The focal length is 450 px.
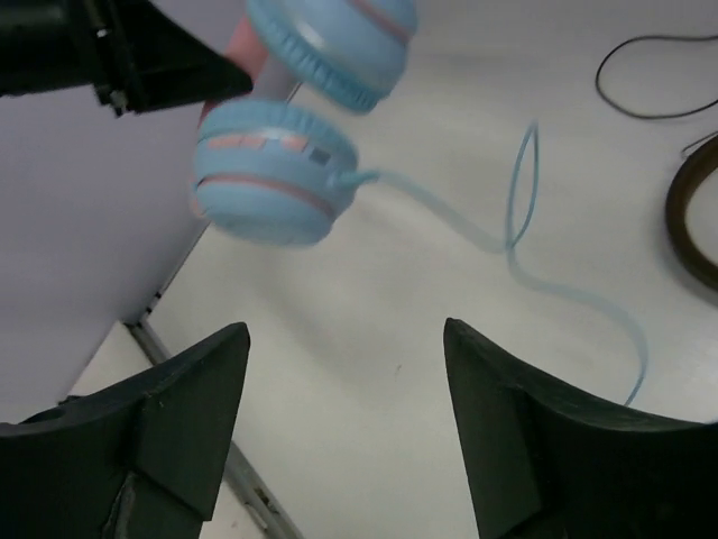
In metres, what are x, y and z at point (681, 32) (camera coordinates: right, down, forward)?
(0.301, -0.226, 0.412)

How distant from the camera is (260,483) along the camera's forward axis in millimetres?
483

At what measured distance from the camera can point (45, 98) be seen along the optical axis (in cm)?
56.7

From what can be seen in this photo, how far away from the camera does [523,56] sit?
1.645 feet

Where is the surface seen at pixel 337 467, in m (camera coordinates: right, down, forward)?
(-0.024, 0.194, 0.441)

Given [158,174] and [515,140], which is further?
[158,174]

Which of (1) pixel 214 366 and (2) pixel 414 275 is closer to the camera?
(1) pixel 214 366

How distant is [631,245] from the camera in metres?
0.369

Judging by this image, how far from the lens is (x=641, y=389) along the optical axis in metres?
0.330

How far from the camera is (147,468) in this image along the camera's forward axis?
0.263 feet

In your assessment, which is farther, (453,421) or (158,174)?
(158,174)

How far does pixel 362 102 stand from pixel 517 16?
424 millimetres

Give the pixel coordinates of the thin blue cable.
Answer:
(443, 216)

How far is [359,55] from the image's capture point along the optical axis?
19.9 centimetres

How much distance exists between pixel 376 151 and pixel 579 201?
263 mm

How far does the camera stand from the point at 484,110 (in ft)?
1.651

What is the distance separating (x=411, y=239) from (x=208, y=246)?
36.0cm

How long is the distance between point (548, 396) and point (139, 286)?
79.0cm
